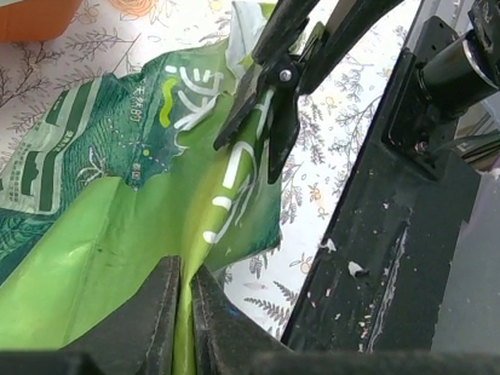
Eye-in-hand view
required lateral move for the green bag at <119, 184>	left
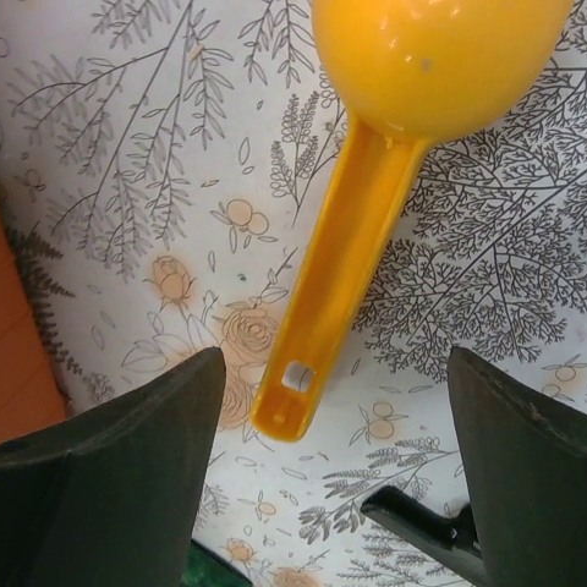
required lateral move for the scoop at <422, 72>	right
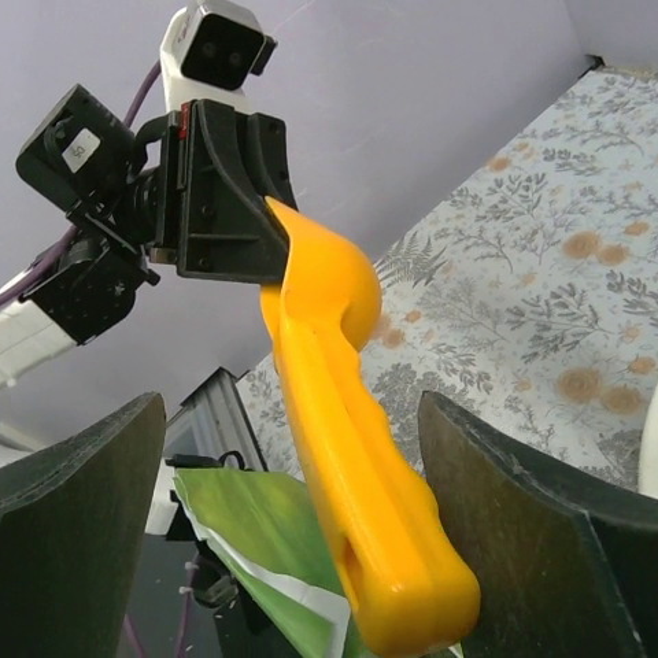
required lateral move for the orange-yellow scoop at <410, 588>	right
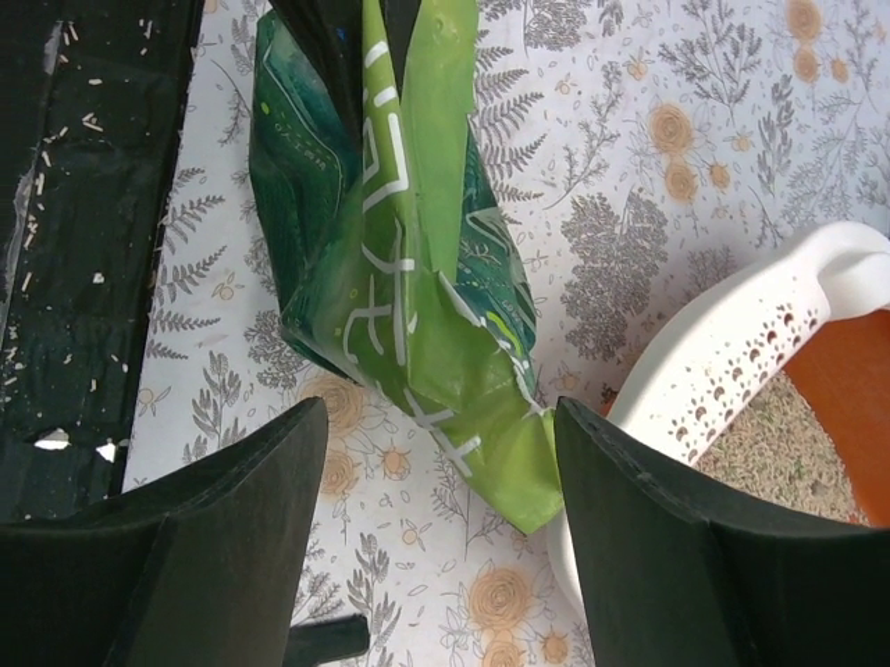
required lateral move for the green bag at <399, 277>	left
